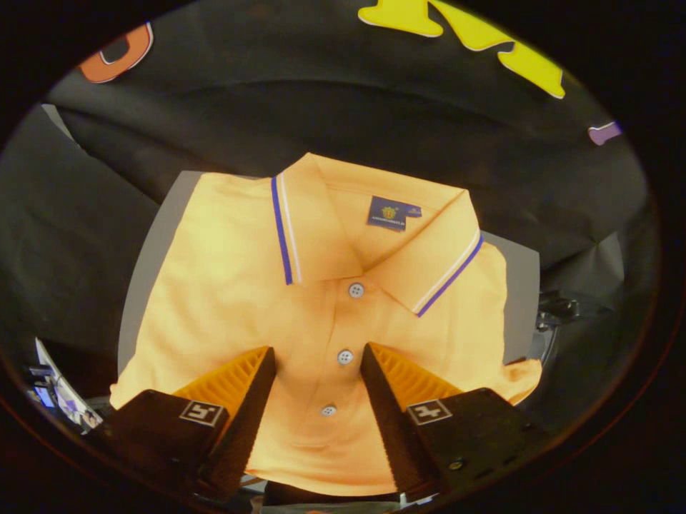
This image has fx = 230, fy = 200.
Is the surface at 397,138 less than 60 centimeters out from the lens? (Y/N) Y
